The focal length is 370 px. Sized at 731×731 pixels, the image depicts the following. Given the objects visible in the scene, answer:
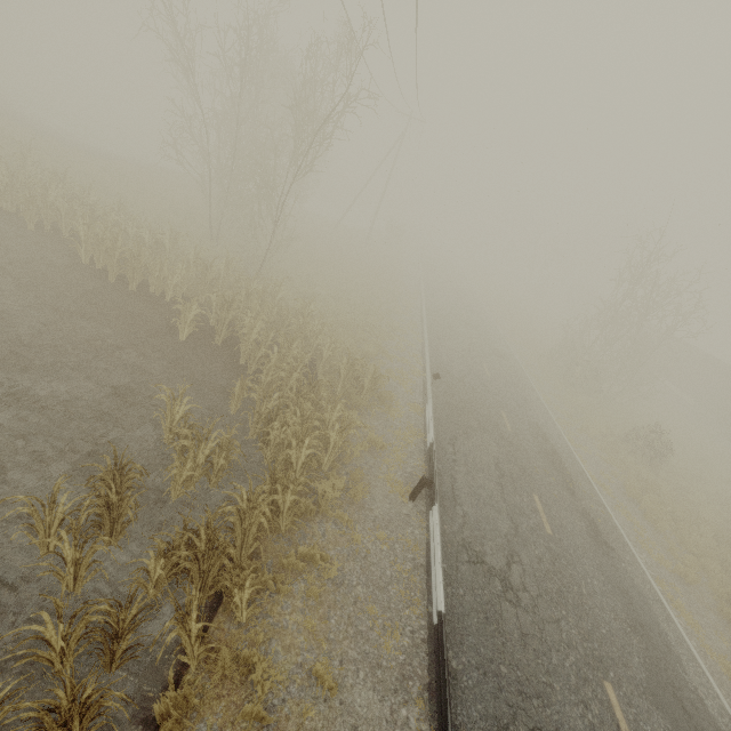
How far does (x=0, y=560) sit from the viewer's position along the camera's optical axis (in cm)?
545

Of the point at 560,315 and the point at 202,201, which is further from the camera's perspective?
the point at 560,315

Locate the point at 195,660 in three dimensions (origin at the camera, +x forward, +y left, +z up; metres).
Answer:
(5.22, 2.42, -4.22)

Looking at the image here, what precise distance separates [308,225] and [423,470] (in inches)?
1070

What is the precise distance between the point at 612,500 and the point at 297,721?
46.4 feet

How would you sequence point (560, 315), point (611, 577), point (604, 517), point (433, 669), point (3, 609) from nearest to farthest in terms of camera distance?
point (3, 609), point (433, 669), point (611, 577), point (604, 517), point (560, 315)

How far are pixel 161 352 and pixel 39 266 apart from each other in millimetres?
5400

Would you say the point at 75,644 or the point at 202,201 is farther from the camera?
the point at 202,201

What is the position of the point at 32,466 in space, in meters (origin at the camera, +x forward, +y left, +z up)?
(6.73, 6.13, -1.86)

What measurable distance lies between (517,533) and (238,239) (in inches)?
799

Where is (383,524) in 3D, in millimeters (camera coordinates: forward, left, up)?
(8625, -418, -3760)

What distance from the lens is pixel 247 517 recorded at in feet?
20.7

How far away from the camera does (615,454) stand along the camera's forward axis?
733 inches

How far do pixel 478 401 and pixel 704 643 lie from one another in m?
9.59

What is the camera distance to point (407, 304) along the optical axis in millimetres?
25250

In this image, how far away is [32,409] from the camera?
25.1ft

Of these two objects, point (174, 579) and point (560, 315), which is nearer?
point (174, 579)

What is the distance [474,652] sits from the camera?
6.77 meters

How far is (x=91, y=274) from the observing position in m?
12.7

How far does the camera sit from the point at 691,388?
1357 inches

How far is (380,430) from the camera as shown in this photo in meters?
11.8

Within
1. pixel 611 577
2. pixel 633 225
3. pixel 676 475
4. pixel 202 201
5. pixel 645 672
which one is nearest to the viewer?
pixel 645 672
